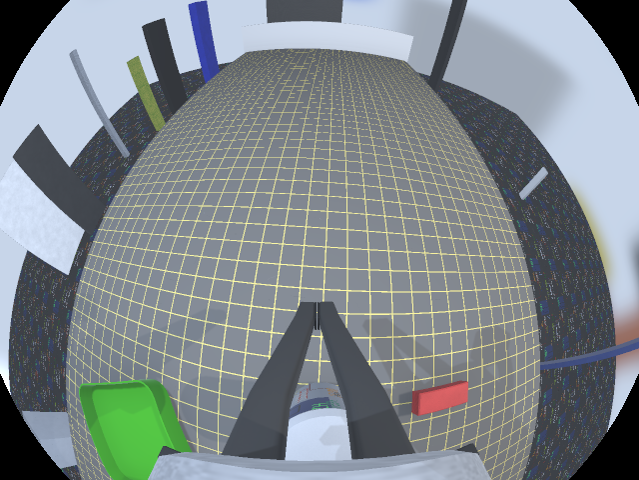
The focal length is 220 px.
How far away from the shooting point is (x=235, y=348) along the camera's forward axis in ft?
0.685

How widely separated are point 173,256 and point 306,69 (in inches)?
28.51

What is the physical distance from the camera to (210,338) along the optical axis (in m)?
0.211

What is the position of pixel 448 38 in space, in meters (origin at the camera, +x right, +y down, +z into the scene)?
(1.229, -1.913, 1.127)

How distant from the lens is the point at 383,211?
30.3 centimetres

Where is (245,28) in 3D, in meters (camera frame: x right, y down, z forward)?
(-0.373, -1.058, 0.659)

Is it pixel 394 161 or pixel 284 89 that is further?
pixel 284 89

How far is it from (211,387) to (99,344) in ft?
0.716

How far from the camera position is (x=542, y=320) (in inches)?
37.10

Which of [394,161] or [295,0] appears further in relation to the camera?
[295,0]

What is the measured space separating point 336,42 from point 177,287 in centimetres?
119.4

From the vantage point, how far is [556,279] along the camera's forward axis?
109.9cm

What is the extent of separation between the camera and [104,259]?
0.798 ft

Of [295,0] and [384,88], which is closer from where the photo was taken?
[384,88]

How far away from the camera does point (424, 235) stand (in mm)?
287

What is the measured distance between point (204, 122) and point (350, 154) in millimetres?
365

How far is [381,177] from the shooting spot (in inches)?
13.21
